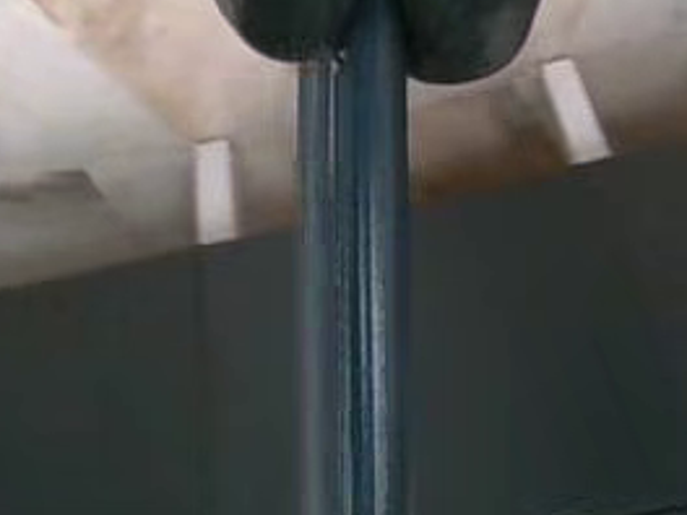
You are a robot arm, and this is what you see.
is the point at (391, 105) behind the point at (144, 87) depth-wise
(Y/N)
N
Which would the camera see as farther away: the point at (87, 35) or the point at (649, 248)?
Looks like the point at (87, 35).
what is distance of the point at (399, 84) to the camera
Estimated at 9.9cm.
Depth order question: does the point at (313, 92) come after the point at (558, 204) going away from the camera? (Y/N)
N
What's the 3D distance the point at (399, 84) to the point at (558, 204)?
roughly 85.8cm
